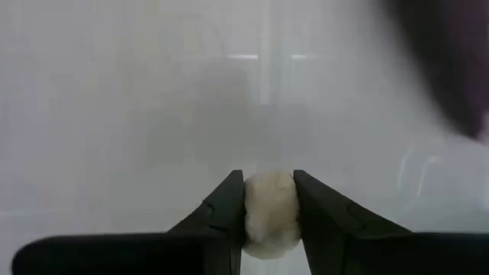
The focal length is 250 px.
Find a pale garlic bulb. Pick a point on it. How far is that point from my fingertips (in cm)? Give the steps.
Where the fingertips would meet: pixel (268, 180), depth ~ 10.9 cm
Pale garlic bulb: pixel (269, 218), depth ~ 8.5 cm
Forward = object depth - fingertip depth = 8.5 - 10.9 = -2.4 cm
Right of the fingertips ~ -0.2 cm
Down from the fingertips ~ 0.9 cm
Straight-line distance = sqrt(forward**2 + right**2 + down**2) = sqrt((-2.4)**2 + (-0.2)**2 + 0.9**2) = 2.6 cm
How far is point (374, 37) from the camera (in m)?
0.147
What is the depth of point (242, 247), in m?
0.090
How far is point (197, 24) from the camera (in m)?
0.136
